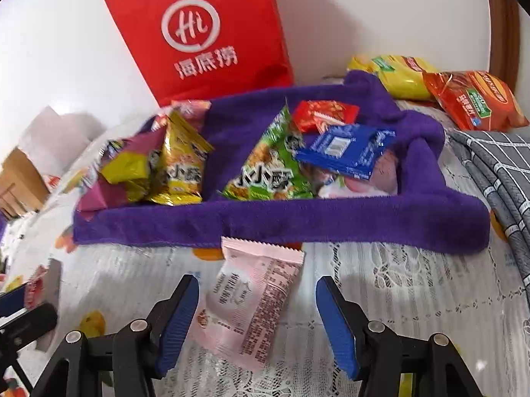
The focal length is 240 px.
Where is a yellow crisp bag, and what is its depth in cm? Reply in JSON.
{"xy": [185, 149], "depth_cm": 20.0}
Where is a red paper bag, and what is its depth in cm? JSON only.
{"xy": [200, 29], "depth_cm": 23.3}
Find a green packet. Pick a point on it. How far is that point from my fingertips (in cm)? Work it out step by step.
Where the fingertips would meet: at (258, 284), depth ≈ 12.9 cm
Green packet: at (270, 173), depth ≈ 14.9 cm
Ahead = object depth - fingertip depth = 14.9 - 12.9 = 2.0 cm
Right of the fingertips ≈ 0.8 cm
Down from the fingertips ≈ -6.6 cm
Straight-line distance = √(ahead² + right² + down²) = √(2.0² + 0.8² + (-6.6)²) = 6.9 cm
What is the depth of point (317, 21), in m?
0.289
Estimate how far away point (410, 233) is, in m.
0.123
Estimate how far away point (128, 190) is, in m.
0.195
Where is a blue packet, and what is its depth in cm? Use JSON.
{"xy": [347, 149], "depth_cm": 14.0}
